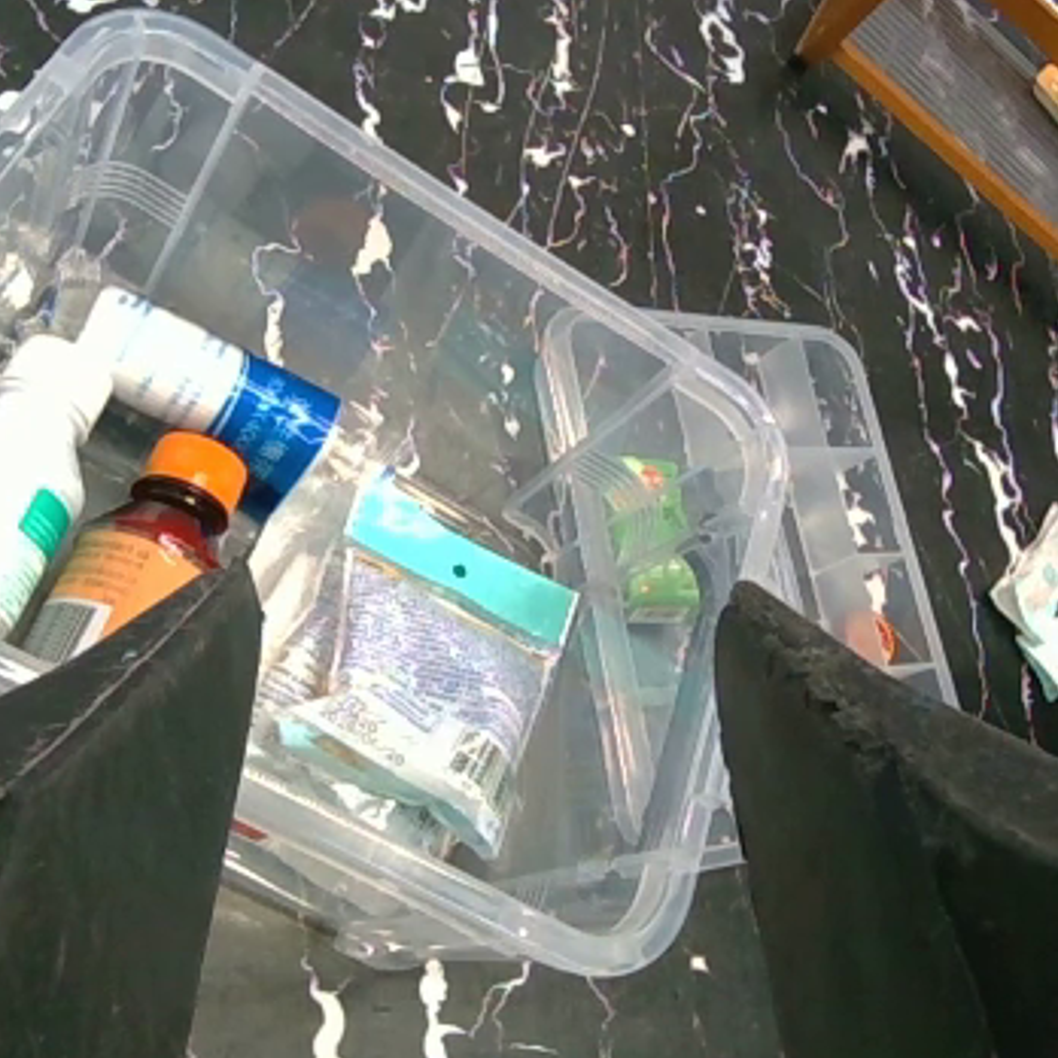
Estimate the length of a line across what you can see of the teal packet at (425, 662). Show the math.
Actual size: about 6.2 cm
Opposite edges: (342, 633), (543, 703)
Size in the image = sqrt((543 - 342)^2 + (703 - 633)^2) = 213 px
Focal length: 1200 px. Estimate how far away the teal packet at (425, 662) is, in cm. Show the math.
Distance from the camera = focal length * actual size / size in the image = 1200 * 6.2 / 213 = 34.9 cm
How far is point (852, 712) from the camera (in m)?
0.097
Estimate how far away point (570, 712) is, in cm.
35.6
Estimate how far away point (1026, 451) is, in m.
0.581
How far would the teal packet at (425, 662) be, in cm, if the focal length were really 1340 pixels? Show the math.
Distance from the camera = focal length * actual size / size in the image = 1340 * 6.2 / 213 = 39.0 cm
